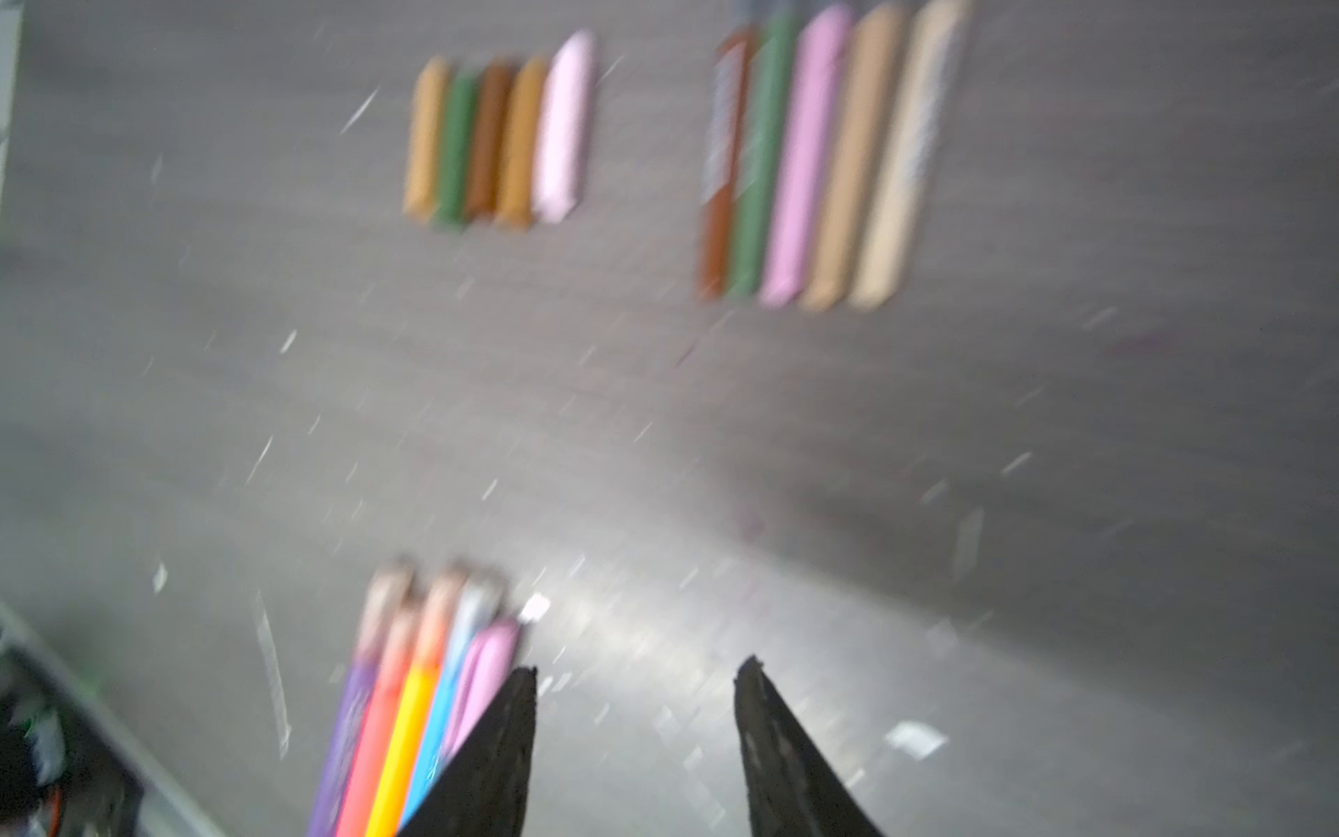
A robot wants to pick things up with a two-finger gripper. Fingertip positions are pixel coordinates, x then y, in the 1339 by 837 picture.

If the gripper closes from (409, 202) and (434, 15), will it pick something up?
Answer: No

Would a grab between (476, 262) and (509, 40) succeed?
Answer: Yes

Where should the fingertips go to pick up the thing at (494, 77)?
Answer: [[488, 248], [511, 47]]

